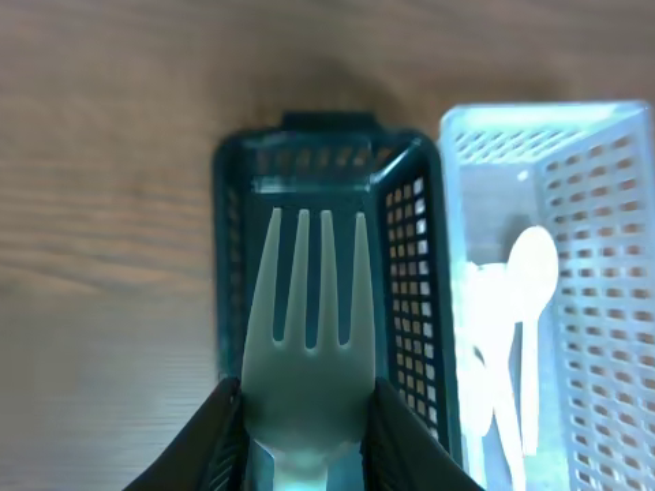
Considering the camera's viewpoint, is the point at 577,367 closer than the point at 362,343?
No

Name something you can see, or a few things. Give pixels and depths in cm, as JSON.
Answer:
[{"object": "dark green basket", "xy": [231, 246], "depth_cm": 24.1}, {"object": "white plastic fork", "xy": [307, 389], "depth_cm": 8.6}]

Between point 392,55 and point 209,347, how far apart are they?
0.258 meters

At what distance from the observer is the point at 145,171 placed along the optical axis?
0.307 m

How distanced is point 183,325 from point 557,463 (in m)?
0.295

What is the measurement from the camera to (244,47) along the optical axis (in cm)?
32.6

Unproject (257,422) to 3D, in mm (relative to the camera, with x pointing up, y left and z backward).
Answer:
(-35, 14, -86)

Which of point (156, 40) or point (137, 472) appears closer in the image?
point (137, 472)

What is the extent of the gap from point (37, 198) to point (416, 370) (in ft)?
0.918

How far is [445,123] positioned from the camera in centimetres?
25.0

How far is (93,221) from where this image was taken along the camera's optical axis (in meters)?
0.299

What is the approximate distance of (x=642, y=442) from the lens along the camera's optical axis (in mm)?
289

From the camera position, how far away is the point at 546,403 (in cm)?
34.3

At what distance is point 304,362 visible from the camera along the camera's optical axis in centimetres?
8.7

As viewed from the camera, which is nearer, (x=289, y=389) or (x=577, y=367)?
(x=289, y=389)

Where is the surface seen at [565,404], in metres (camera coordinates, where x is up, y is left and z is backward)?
(-0.119, -0.177, -0.339)

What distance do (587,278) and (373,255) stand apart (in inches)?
5.71

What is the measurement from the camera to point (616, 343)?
0.973 feet
